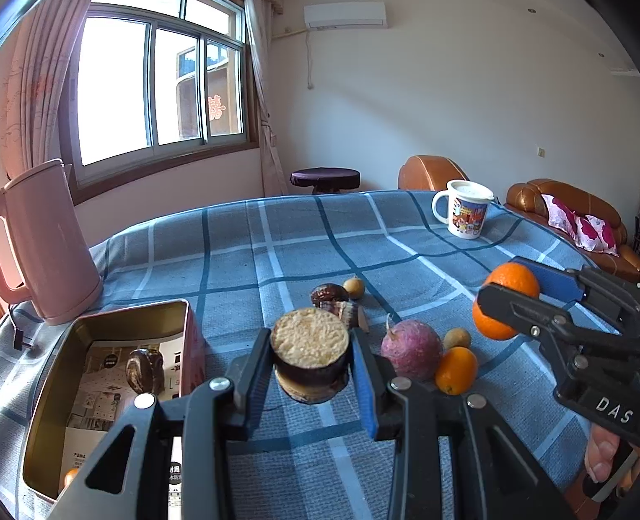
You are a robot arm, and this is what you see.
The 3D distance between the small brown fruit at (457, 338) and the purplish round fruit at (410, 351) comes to 3 inches.
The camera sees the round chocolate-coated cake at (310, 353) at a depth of 4 inches.
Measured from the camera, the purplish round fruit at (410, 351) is 7 inches away.
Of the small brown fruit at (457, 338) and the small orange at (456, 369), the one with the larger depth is the small brown fruit.
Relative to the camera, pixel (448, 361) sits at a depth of 7 inches.
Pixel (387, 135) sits 89 inches from the camera.
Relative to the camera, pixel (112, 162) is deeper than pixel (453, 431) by 32 inches.
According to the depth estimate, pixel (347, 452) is 5 inches from the camera.
